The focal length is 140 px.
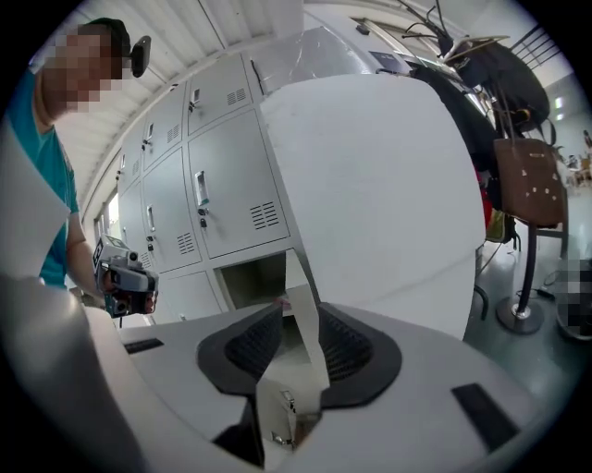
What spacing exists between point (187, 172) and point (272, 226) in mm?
355

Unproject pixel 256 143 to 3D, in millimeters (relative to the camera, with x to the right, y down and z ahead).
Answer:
(-117, -260, 346)

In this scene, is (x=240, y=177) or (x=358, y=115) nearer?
(x=358, y=115)

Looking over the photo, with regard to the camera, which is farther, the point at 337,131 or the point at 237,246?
the point at 237,246

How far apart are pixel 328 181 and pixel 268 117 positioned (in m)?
0.183

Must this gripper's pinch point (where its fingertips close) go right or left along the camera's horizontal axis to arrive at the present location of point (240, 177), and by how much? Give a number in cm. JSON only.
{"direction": "left", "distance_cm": 15.4}

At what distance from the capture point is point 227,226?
0.370m

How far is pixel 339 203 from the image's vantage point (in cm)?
23.1

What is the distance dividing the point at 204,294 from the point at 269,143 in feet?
1.668

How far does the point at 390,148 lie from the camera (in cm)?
21.0

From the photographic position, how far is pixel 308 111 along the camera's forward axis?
0.220 meters

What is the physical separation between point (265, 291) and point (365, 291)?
0.443 m

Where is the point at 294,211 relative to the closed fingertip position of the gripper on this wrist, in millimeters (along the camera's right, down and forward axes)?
(1, -95, 136)

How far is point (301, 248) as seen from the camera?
1.166ft

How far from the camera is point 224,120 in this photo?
1.142 feet

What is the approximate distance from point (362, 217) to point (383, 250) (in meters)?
0.071

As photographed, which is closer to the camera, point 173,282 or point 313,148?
point 313,148

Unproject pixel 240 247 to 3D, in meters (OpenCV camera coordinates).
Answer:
(-0.161, 0.033, 0.371)

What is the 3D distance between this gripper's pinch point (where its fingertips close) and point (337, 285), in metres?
0.159

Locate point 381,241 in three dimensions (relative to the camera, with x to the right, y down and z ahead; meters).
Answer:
(0.147, 0.011, 0.224)

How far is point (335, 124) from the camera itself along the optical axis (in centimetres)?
21.8

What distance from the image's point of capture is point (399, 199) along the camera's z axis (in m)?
0.216

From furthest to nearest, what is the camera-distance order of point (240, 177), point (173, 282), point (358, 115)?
point (173, 282) > point (240, 177) > point (358, 115)

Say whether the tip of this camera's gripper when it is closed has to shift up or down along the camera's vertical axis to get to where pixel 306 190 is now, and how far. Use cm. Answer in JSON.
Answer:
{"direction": "up", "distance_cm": 13.0}

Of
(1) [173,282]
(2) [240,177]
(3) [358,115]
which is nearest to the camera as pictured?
(3) [358,115]

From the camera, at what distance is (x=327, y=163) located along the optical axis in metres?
0.227

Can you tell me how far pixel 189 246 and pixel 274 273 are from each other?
0.358 metres
